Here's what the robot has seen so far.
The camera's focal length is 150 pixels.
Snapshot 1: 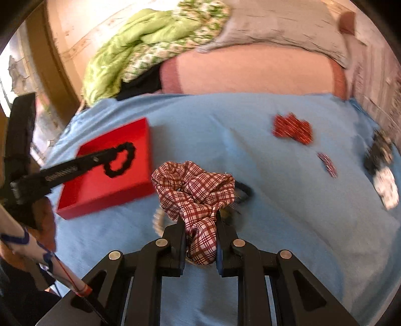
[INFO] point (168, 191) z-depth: 11.9 centimeters
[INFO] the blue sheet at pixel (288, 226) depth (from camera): 17.0 centimeters
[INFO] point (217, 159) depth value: 27.8 centimeters
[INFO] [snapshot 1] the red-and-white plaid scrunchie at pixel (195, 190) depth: 12.0 centimeters
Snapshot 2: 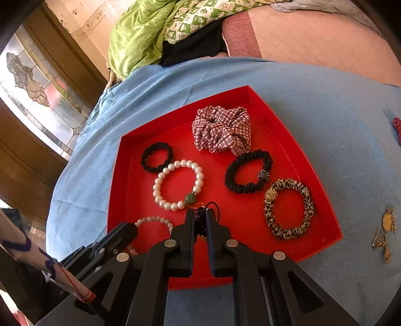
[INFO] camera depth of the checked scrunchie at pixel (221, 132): 17.1 centimeters
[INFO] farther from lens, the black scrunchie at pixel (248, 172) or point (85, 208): point (85, 208)
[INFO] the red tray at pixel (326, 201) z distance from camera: 9.7 centimeters
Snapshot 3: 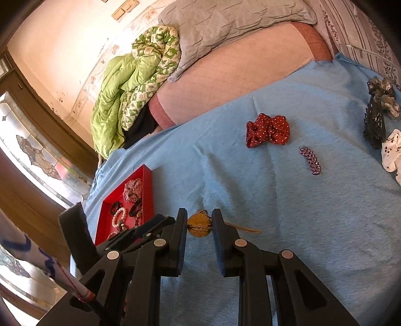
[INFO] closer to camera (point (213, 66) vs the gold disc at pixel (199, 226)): the gold disc at pixel (199, 226)
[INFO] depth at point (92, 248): 12.1 centimeters
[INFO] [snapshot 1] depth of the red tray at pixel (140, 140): 36.6 centimeters
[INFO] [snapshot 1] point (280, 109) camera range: 35.9 centimeters
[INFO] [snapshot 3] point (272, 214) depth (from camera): 18.8 centimeters
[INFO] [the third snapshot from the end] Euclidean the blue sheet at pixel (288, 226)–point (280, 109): 32.9 centimeters
